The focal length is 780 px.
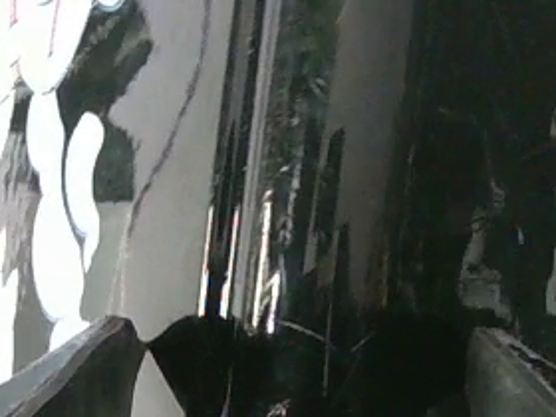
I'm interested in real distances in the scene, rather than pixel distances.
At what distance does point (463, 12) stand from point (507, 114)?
0.066 feet

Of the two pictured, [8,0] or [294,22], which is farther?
[8,0]

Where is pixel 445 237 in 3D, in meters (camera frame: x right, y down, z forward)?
(0.030, 0.005, 0.136)

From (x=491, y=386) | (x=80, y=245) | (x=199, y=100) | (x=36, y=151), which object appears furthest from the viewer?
(x=36, y=151)

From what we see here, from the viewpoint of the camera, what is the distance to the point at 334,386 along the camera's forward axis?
0.126m

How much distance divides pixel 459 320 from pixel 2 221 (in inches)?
5.46

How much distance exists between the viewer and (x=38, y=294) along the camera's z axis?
19.9 centimetres

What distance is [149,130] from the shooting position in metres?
0.162

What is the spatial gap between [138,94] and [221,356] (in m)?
0.062

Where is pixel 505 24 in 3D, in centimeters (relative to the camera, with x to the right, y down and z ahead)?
(4.2, -3.4, 14.4)

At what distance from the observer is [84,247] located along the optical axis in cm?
17.9

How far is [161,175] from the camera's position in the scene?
0.514ft

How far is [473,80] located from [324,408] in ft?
0.209

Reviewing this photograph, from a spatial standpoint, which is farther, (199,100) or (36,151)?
(36,151)

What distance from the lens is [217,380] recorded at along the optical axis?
0.135 meters

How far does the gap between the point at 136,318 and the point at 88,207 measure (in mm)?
34

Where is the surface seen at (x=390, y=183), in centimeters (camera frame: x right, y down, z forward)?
(1.9, -0.4, 13.2)

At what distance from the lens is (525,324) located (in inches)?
5.68

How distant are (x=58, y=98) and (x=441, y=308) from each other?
112mm

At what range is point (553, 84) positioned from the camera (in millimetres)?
148

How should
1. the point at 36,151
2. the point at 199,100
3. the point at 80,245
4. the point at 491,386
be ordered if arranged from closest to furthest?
the point at 491,386
the point at 199,100
the point at 80,245
the point at 36,151

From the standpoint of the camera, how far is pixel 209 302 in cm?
14.0
